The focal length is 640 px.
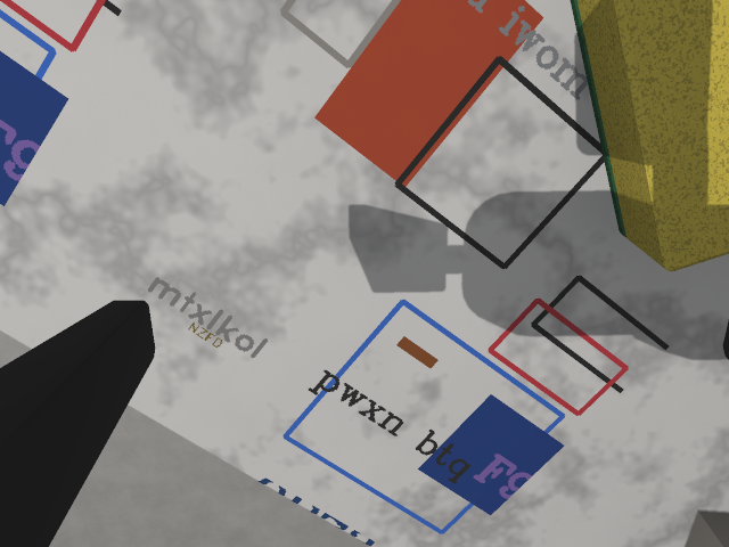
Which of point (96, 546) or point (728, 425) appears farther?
point (96, 546)

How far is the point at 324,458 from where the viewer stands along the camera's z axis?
285 millimetres

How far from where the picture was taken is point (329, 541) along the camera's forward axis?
1.214 metres

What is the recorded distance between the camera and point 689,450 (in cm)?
28.9

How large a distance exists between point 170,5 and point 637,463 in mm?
268

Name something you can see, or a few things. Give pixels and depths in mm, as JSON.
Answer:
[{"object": "sponge", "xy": [662, 120], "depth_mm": 193}]

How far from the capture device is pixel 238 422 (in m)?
0.277

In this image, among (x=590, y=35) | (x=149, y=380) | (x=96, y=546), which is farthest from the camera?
(x=96, y=546)

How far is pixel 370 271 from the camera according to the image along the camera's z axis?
0.253 meters

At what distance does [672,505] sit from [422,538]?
0.386 ft

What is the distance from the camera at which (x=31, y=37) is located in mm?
217

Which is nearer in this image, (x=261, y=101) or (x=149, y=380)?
(x=261, y=101)

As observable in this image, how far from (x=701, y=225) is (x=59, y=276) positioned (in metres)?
0.230

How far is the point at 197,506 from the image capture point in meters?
1.175

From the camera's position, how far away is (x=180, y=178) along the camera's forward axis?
23.7cm

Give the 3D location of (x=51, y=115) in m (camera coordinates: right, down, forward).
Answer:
(-0.110, -0.056, 0.227)

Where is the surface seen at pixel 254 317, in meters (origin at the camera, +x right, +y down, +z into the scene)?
(-0.044, 0.018, 0.259)

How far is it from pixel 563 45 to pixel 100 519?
48.15 inches
